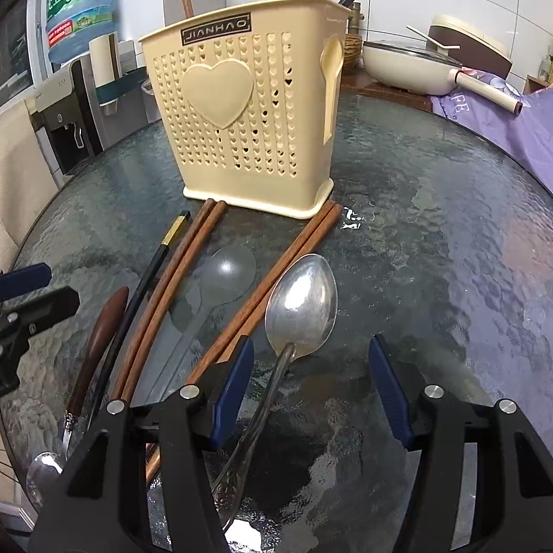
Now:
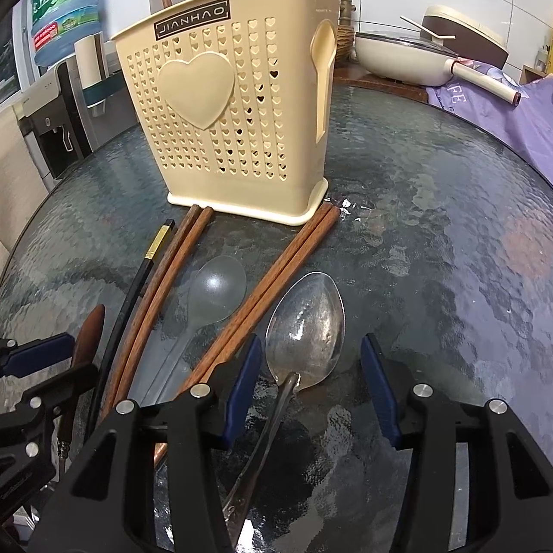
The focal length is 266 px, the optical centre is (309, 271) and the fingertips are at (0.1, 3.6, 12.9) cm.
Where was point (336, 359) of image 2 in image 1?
[330, 329]
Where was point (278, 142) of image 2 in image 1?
[290, 142]
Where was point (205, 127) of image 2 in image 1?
[224, 127]
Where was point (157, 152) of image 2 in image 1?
[177, 148]
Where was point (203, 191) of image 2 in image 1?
[218, 185]
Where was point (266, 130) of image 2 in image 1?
[279, 131]
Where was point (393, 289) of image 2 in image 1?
[391, 277]
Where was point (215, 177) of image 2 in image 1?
[230, 173]
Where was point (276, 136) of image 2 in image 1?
[288, 137]
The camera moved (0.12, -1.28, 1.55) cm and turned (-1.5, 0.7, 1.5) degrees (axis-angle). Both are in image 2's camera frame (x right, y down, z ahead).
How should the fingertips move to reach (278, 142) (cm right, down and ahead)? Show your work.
Same point in image 1: (290, 142)
Lens distortion: too large to triangulate
Depth ≈ 13.8 cm
Right of the camera ≈ -1.8 cm
Down from the camera ≈ -7.3 cm
Offset = (right, down, depth) - fingertips = (-1.8, -7.3, 13.8) - (0.1, 3.6, 12.9) = (-1.9, -10.9, 0.9) cm
If I closed now, would that point be between the fingertips? no
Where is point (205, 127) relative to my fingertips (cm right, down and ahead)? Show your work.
Same point in image 1: (224, 127)
Lens distortion: too large to triangulate
Depth ≈ 13.6 cm
Right of the camera ≈ -6.4 cm
Down from the camera ≈ -8.8 cm
Offset = (right, down, depth) - fingertips = (-6.4, -8.8, 13.6) - (0.1, 3.6, 12.9) = (-6.5, -12.4, 0.7) cm
If I closed now, would that point be between the fingertips? no
